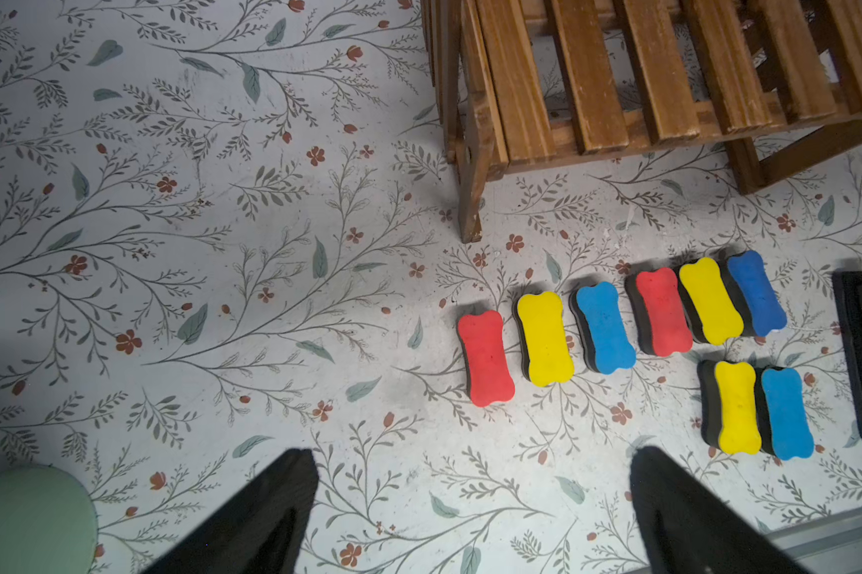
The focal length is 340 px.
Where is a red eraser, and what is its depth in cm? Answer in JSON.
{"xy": [479, 329], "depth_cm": 27.3}
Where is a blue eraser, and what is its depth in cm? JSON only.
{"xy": [596, 300], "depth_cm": 28.7}
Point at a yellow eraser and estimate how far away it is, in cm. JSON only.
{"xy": [539, 308], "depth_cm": 28.2}
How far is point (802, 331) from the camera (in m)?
0.32
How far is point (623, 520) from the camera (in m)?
0.28
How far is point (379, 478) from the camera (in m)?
0.27
